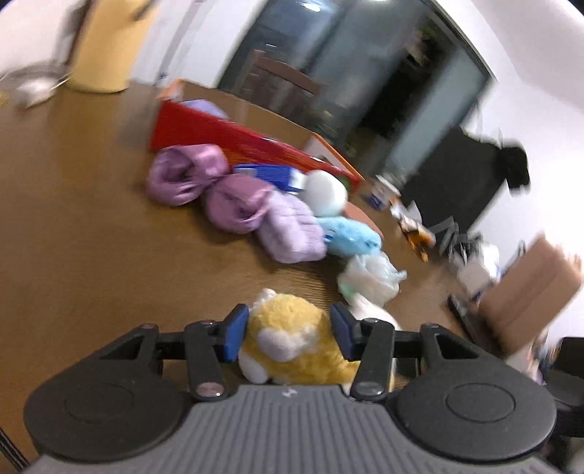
Can you estimate how far the spot at (68, 169) is from the spot at (308, 66)?
A) 209.5 cm
B) 336.8 cm
C) 130.4 cm
A)
How far does the spot at (212, 232) lie from the point of view of this shot?
A) 10.7 cm
B) 37.5 cm
C) 24.7 cm
D) 16.3 cm
C)
What distance separates the spot at (68, 169) from the camera?
A) 32.0 cm
B) 52.5 cm
C) 19.5 cm
C)
What's the distance from my viewpoint to the spot at (297, 88)?
A) 941.5 cm
B) 240.6 cm
C) 121.7 cm
D) 476.0 cm
C)
